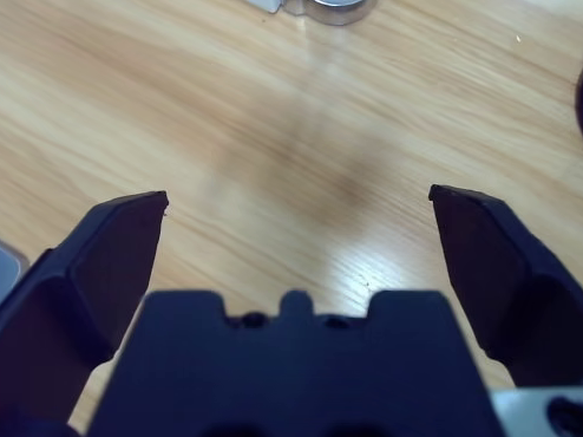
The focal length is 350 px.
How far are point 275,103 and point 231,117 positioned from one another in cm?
3.6

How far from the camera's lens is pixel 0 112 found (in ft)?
0.974

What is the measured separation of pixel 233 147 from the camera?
0.276 meters

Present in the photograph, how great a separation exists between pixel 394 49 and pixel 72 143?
269mm

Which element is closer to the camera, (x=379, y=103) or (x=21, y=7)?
(x=379, y=103)

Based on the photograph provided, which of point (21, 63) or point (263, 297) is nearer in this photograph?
point (263, 297)

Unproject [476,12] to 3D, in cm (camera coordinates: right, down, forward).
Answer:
(14.0, -15.6, 25.9)

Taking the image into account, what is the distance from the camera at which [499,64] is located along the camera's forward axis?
25.6cm

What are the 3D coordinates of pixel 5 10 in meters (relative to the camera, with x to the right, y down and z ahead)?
(-0.250, -0.182, 0.299)

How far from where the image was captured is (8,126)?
29.6 centimetres

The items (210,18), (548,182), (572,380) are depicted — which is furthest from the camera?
(210,18)

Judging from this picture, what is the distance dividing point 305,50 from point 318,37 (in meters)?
0.014

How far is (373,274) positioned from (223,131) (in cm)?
16.0

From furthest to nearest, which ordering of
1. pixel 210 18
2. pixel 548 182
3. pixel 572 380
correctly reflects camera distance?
pixel 210 18
pixel 548 182
pixel 572 380

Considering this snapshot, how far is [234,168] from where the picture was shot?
0.275 metres

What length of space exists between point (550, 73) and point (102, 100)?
349mm

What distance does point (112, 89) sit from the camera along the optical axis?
0.942 feet

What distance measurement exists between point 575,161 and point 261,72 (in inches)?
9.57

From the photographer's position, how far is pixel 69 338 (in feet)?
0.262

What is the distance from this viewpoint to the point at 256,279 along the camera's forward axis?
0.271 meters

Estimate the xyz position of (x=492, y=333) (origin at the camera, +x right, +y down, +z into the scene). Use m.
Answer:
(0.048, 0.028, 0.084)

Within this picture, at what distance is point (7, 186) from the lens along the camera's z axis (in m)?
0.295

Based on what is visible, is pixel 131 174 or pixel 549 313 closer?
pixel 549 313
